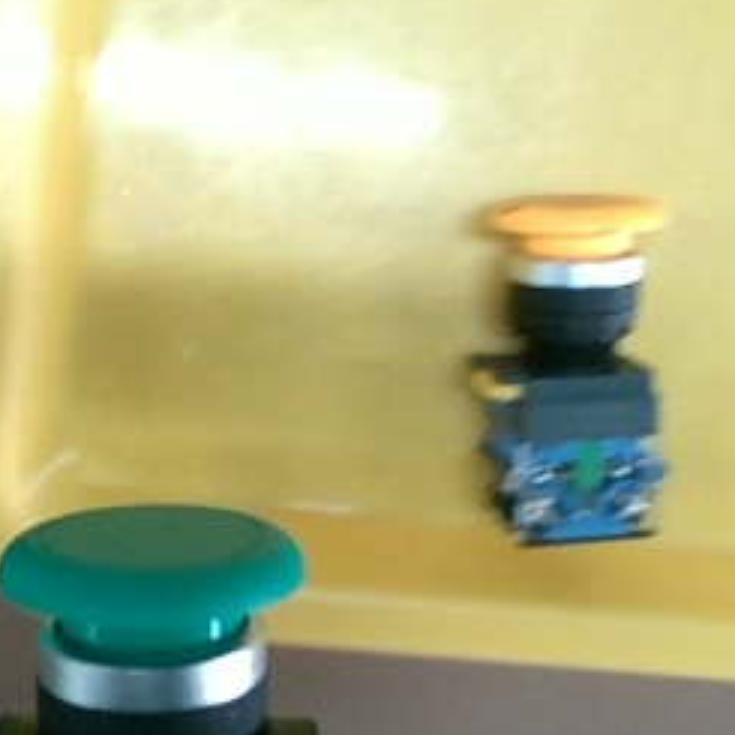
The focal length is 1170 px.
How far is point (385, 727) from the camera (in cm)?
30.1
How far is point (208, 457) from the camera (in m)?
0.286
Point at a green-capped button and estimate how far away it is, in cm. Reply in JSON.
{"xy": [142, 586], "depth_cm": 13.8}
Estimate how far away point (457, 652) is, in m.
0.273
